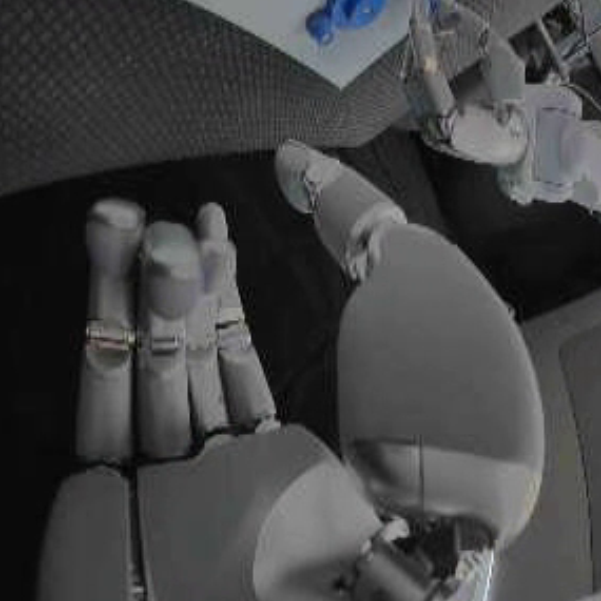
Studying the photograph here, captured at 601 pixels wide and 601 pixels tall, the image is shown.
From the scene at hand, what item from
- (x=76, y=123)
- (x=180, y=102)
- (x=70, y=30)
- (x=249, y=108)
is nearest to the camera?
(x=70, y=30)

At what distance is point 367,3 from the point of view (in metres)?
0.18

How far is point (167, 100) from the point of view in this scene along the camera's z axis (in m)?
0.20

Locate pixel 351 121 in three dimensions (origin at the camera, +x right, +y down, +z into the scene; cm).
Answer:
(10.5, -28.3, 51.0)

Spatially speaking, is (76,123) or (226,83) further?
(226,83)

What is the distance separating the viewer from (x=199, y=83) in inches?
7.99

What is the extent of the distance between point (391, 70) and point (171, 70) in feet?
1.17

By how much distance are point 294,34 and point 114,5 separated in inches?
6.04

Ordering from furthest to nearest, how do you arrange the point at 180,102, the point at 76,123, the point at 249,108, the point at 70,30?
the point at 249,108, the point at 180,102, the point at 76,123, the point at 70,30

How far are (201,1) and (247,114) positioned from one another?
17.5 centimetres

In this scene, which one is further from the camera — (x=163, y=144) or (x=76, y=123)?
(x=163, y=144)

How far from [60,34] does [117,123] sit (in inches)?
3.75

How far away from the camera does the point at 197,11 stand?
0.14 metres

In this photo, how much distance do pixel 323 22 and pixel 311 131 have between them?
273 millimetres

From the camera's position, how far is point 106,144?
195mm

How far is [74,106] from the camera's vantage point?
0.453ft

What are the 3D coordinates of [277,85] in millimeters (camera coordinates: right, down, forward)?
(-24, -190, 274)

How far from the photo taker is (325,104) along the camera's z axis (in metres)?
0.39

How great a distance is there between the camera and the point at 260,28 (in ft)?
0.57

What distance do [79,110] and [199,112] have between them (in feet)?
0.40

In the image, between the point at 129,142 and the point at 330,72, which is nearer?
the point at 129,142

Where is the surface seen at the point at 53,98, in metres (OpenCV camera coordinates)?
(-0.162, -0.103, 0.119)

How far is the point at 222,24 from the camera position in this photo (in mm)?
158
